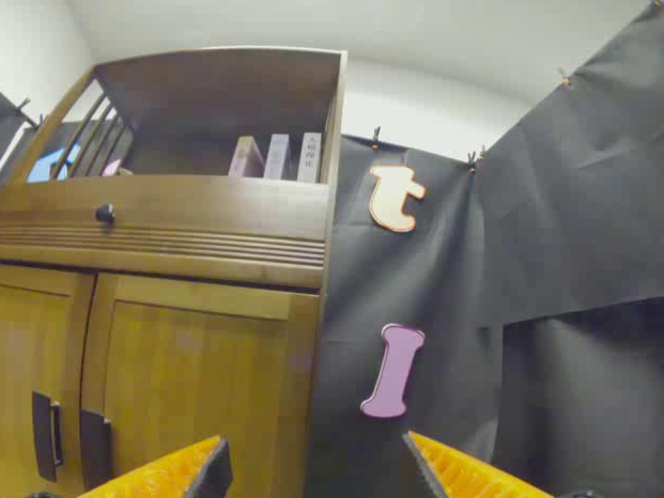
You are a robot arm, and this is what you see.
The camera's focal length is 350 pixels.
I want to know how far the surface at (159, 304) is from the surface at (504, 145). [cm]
117.2 centimeters
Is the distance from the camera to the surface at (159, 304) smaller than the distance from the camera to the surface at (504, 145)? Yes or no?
Yes
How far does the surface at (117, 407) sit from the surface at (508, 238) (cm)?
105.0 centimeters
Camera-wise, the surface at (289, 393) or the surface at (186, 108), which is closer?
The surface at (289, 393)
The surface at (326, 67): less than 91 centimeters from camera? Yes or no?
Yes
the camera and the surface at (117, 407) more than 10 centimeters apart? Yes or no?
Yes
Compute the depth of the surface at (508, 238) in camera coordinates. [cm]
94.4 centimeters
